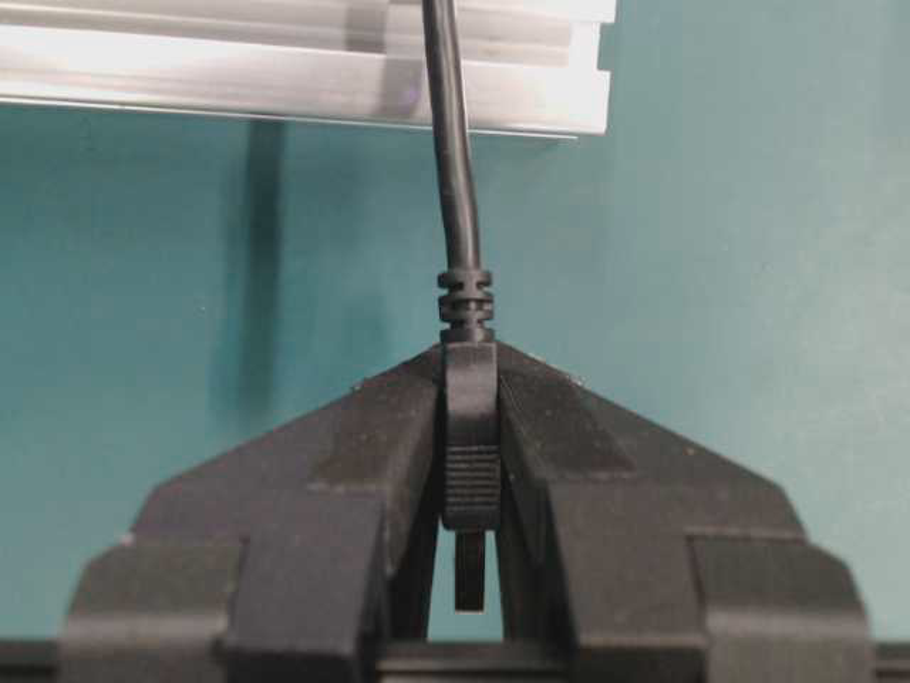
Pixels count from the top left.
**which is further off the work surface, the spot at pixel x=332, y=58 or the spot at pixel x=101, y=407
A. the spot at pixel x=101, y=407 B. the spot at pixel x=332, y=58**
B

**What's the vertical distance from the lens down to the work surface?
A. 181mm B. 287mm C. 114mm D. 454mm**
A

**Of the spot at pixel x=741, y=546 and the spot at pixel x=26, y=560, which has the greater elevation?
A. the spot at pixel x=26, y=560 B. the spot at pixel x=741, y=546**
B

